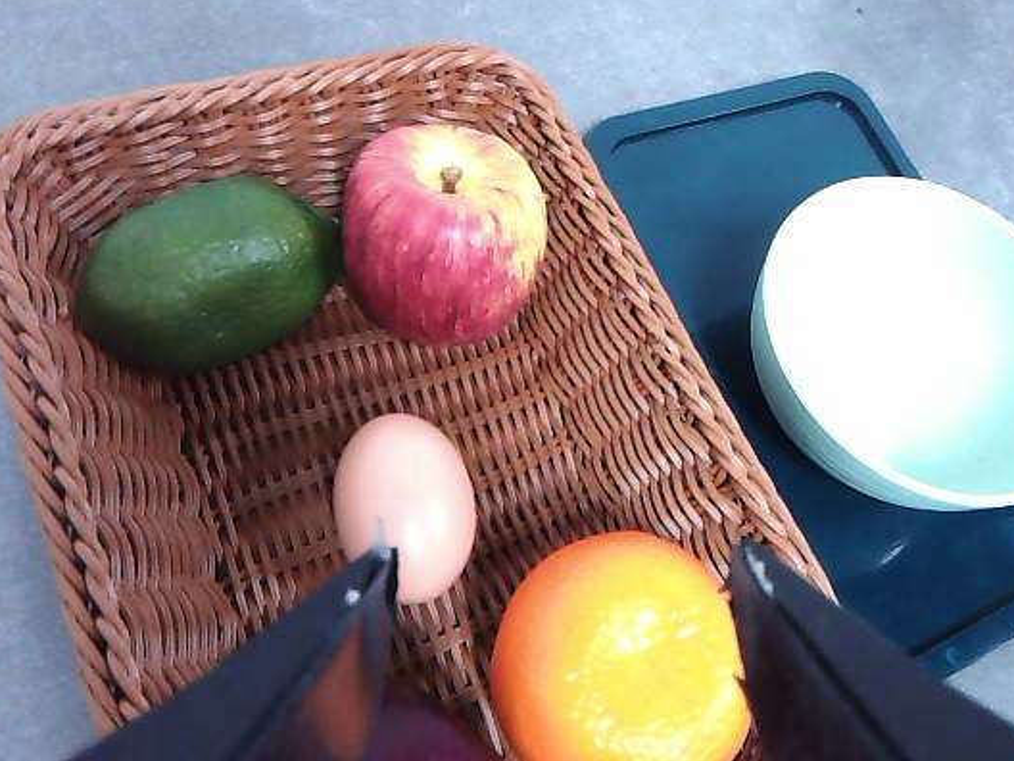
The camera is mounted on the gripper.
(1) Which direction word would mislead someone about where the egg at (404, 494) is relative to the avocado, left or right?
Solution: left
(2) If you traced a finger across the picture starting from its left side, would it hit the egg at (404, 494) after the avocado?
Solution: yes
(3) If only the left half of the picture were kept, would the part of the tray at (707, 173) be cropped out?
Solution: yes
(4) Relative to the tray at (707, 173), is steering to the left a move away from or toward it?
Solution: away from
